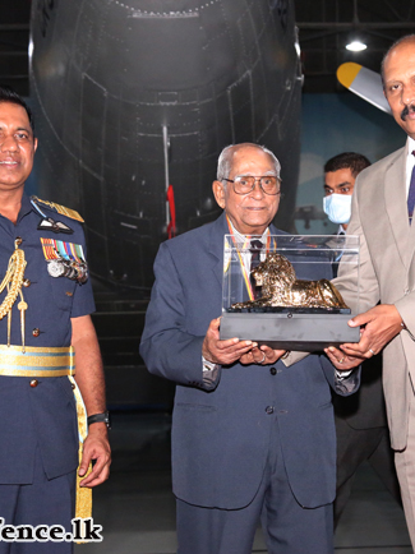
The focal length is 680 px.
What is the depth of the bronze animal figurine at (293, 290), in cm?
164.6
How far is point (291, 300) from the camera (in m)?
1.655
